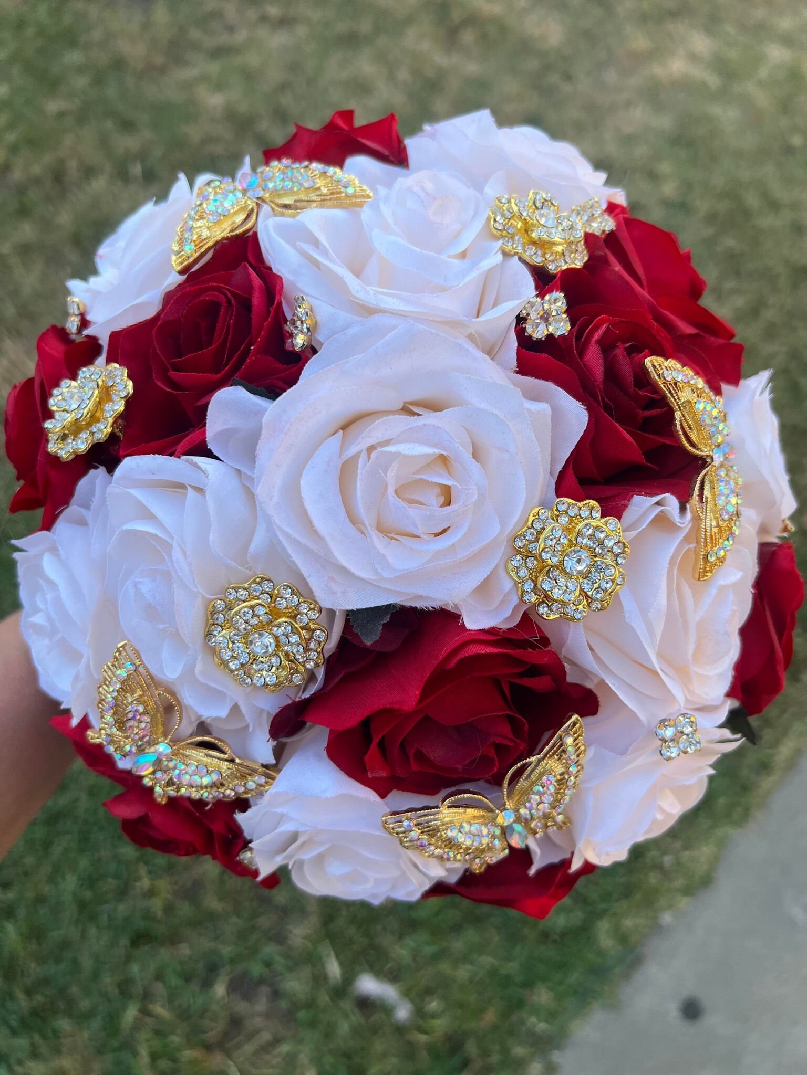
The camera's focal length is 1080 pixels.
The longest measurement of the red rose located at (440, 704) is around 84 mm.
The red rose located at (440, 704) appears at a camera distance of 282 mm.
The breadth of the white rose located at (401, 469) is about 87 mm.
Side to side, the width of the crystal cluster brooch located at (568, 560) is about 32 mm.
